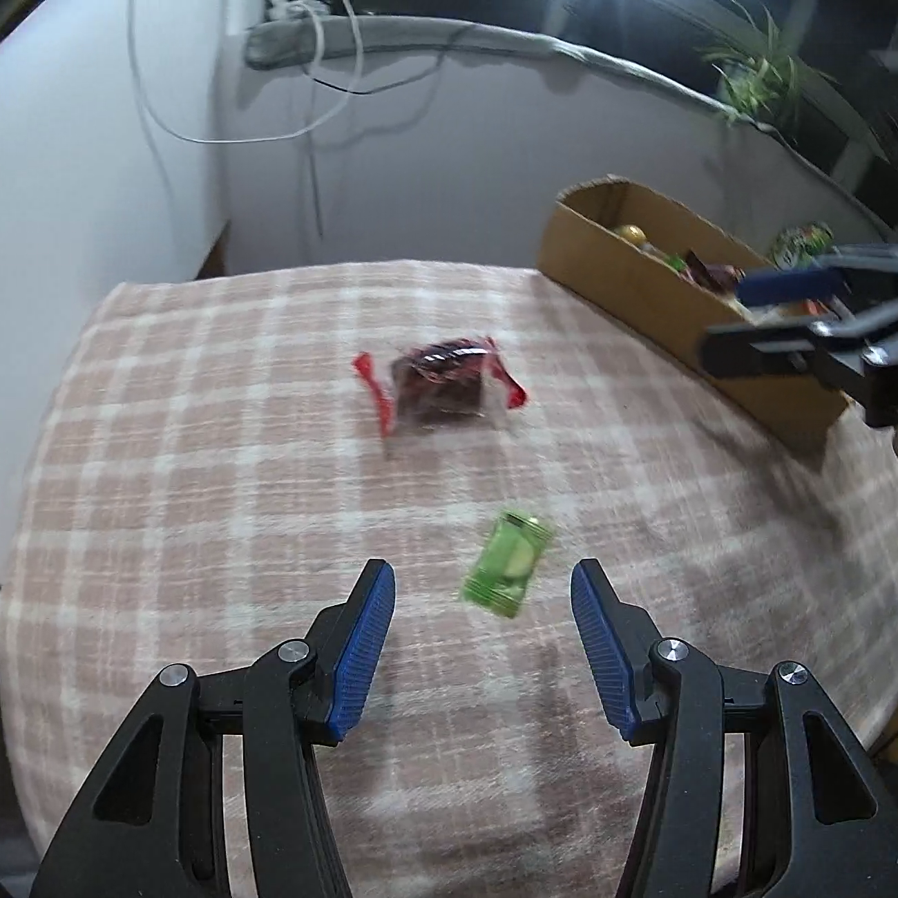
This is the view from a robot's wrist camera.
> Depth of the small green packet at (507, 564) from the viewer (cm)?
The small green packet at (507, 564) is at a depth of 17.4cm.
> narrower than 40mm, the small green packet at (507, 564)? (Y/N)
Y.
